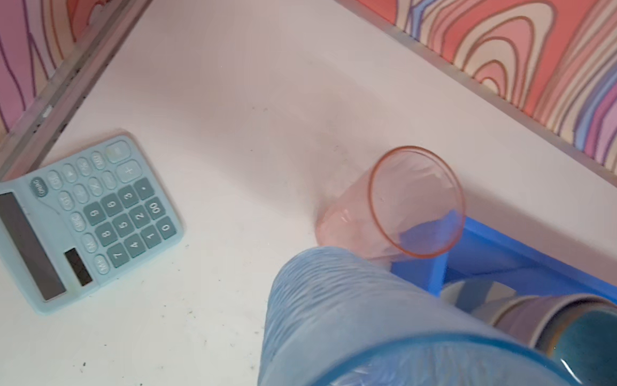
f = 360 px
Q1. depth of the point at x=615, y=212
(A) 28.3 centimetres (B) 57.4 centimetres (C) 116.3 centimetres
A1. (B) 57.4 centimetres

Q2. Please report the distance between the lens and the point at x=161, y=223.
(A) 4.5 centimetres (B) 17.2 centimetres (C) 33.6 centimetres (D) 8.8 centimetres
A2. (C) 33.6 centimetres

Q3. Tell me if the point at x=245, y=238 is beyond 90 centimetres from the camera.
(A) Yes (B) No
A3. (B) No

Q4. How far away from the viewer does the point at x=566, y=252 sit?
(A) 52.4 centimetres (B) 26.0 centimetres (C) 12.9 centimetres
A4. (A) 52.4 centimetres

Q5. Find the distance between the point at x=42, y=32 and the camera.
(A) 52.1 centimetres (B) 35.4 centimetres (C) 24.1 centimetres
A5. (B) 35.4 centimetres

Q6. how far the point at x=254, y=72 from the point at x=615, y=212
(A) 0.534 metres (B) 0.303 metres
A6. (A) 0.534 metres

